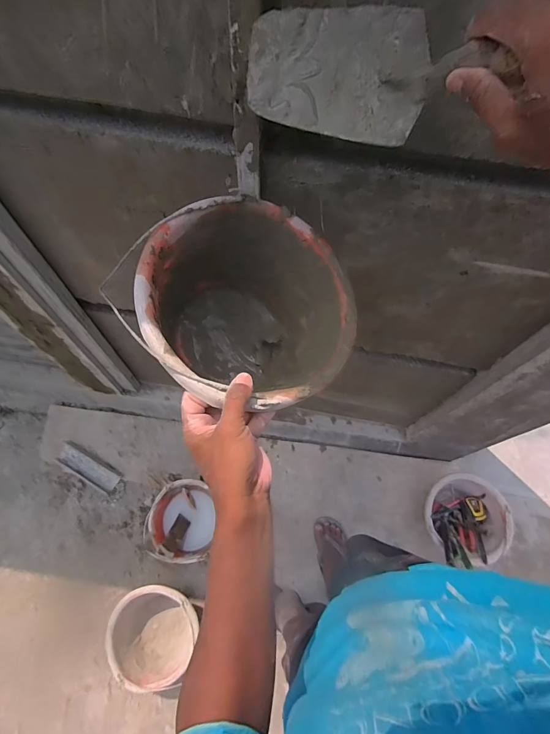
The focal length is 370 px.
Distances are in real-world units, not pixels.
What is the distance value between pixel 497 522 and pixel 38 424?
5.368ft

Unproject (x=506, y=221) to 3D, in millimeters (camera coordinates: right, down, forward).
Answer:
(292, -183, 466)

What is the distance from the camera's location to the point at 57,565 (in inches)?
48.28

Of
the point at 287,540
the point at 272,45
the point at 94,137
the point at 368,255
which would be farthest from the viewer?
the point at 287,540

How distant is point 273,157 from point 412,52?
202 mm

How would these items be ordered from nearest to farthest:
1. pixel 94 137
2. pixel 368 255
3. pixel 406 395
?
pixel 94 137 < pixel 368 255 < pixel 406 395

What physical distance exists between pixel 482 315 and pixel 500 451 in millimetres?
936

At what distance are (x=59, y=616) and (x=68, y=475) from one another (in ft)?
1.41

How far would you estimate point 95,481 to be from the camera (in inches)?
51.55

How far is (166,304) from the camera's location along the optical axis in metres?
0.53

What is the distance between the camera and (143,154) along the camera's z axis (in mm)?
469

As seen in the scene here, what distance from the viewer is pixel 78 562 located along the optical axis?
123.3 cm

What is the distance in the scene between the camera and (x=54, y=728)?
1072 mm

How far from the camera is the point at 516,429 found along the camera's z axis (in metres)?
0.97

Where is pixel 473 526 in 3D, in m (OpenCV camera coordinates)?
(0.616, 0.496, 1.148)

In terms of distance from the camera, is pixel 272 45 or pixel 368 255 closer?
pixel 272 45

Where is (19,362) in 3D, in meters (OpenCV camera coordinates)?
(-0.841, -0.015, 1.217)

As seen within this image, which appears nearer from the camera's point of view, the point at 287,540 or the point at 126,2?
the point at 126,2

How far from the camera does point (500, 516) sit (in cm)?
112.3

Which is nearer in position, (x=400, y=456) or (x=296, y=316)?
(x=296, y=316)

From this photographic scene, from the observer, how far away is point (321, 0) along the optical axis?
0.31 metres

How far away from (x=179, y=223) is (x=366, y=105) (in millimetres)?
212

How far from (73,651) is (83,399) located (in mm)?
785
